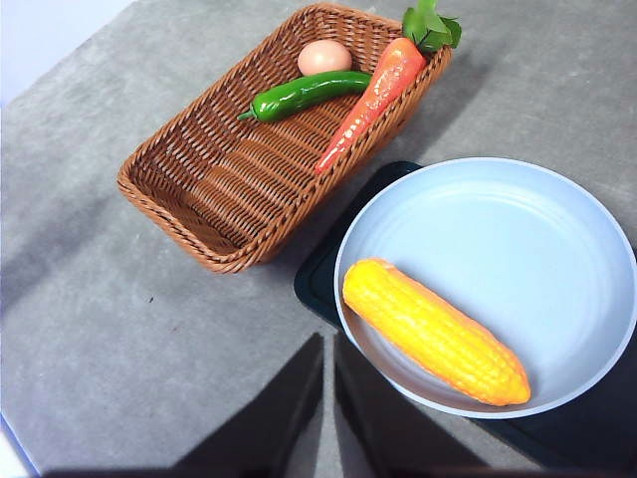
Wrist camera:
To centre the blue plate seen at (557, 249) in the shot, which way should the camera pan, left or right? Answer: Right
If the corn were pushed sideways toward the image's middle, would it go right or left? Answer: Left
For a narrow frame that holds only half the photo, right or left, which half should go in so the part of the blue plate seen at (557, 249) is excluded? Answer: Left
